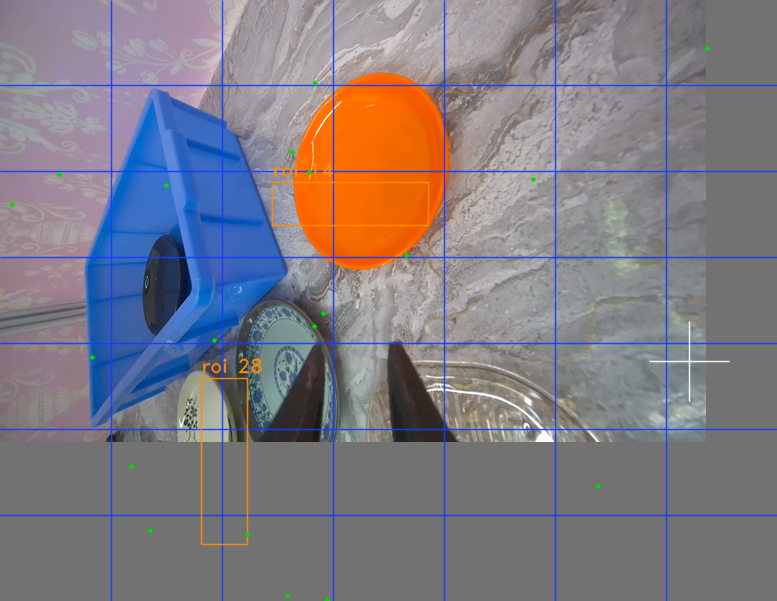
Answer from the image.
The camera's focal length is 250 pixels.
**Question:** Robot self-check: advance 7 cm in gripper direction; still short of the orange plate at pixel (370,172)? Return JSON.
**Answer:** {"value": true}

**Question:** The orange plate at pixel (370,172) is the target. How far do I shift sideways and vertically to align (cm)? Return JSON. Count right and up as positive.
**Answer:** {"right_cm": 1.7, "up_cm": 2.1}

